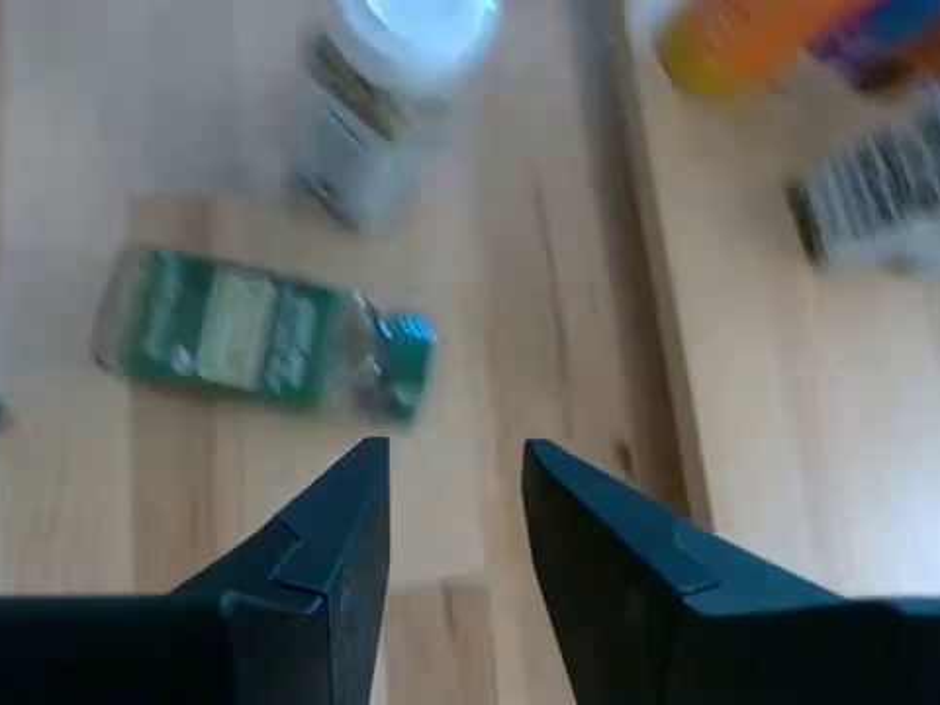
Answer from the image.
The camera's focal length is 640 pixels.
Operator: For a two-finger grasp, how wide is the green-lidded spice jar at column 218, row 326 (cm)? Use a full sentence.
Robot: A gripper closing on the green-lidded spice jar at column 218, row 326 needs an opening of about 4.1 cm.
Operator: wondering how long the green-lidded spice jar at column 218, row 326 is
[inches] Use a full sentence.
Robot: The overall length of the green-lidded spice jar at column 218, row 326 works out to 4.3 in.
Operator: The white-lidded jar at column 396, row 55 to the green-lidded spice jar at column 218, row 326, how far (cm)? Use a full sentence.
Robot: The real-world distance between the white-lidded jar at column 396, row 55 and the green-lidded spice jar at column 218, row 326 is approximately 9.7 cm.
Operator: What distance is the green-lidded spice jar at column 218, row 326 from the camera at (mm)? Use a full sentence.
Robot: The green-lidded spice jar at column 218, row 326 lies at roughly 203 mm from the camera.
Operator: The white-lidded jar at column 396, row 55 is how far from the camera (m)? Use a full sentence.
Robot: From the lens, the white-lidded jar at column 396, row 55 is about 0.165 m away.
